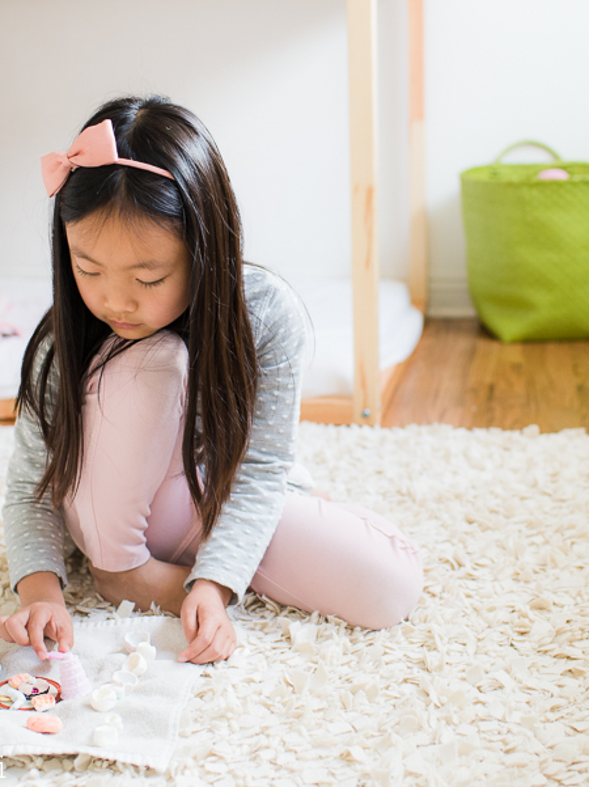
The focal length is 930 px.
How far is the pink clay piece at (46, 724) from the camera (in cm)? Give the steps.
Endpoints: (25, 722), (62, 725)
Physical size ≈ 2.7 cm
Size in pixels = √((62 − 25)² + (725 − 722)²) = 37 px
Distance from the camera = focal length × physical size ÷ size in pixels = 930 × 2.7 ÷ 37 = 67.9 cm
